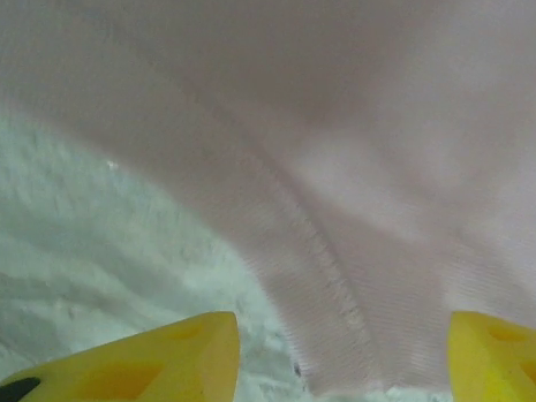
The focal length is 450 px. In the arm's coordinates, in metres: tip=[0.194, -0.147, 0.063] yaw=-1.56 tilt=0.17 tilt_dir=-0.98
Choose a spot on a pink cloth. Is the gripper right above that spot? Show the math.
Pink cloth: pixel (365, 270)
Spot straight below the gripper: (318, 219)
Offset right in the image ≈ 0.015 m
Offset up in the image ≈ -0.020 m
Image right, in the arm's axes = (cos(yaw), sin(yaw)) = (cos(-1.56), sin(-1.56)) = (0.011, -1.000)
Image up, in the arm's axes = (-sin(yaw), cos(yaw)) = (1.000, 0.011)
Move = offset right * image right + offset up * image up = 0.015 * (0.011, -1.000) + (-0.020) * (1.000, 0.011) = (-0.020, -0.015) m
Target = tip + move = (0.194, -0.147) + (-0.020, -0.015) = (0.174, -0.162) m
Length of the move = sqrt((-0.020)^2 + (-0.015)^2) = 0.025 m
Lined up (within 0.02 m)? 0.025 >= 0.02, so no
